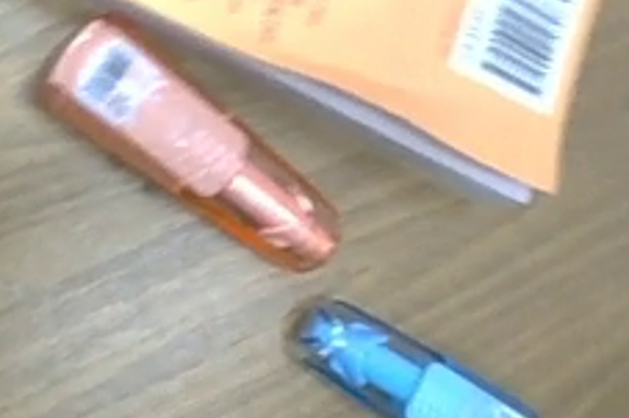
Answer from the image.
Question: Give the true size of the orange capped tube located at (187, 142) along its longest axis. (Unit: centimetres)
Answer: Around 8.5 centimetres.

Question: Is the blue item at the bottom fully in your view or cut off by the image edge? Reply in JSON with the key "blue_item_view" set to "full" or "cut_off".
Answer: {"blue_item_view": "cut_off"}

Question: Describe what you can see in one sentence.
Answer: An orange tube-like item and a blue one, both with see-through ends, lie on a wood-grain surface beside a flat orange item with a barcode.

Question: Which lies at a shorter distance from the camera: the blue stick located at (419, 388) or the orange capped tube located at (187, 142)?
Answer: The orange capped tube.

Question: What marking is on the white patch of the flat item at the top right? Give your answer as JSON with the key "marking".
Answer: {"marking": "barcode"}

